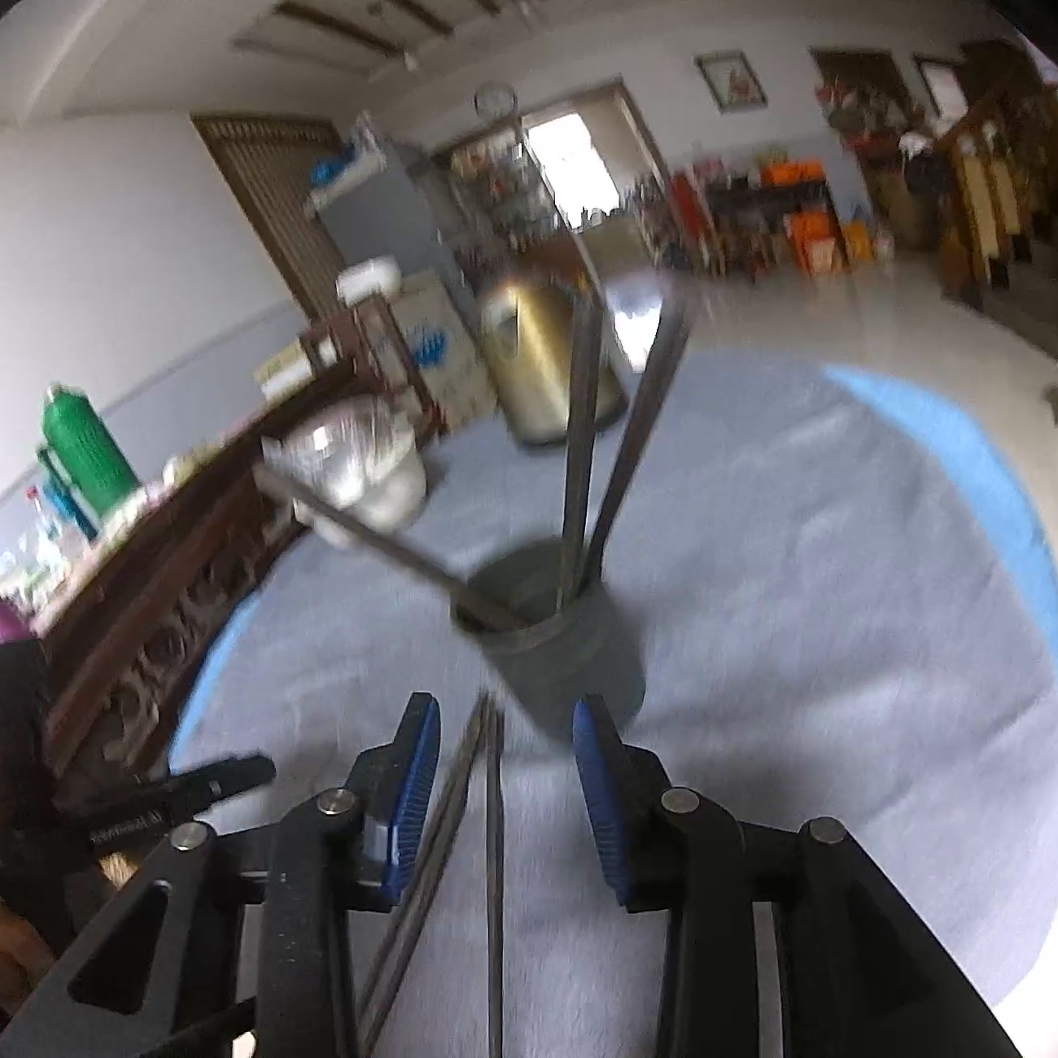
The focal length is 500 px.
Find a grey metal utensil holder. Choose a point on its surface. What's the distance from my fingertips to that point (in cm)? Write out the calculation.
Where the fingertips would meet: at (504, 711), depth ~ 12.9 cm
Grey metal utensil holder: at (576, 652), depth ~ 23.0 cm
Ahead = object depth - fingertip depth = 23.0 - 12.9 = 10.1 cm
Right of the fingertips ~ 3.5 cm
Down from the fingertips ~ 0.0 cm
Total distance = sqrt(ahead**2 + right**2 + down**2) = sqrt(10.1**2 + 3.5**2 + 0.0**2) = 10.7 cm
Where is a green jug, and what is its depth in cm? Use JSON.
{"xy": [97, 446], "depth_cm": 73.8}
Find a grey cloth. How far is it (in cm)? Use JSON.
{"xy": [843, 652], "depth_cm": 23.4}
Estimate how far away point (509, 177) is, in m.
3.471
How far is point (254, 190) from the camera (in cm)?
193.1
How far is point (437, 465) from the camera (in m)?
0.727
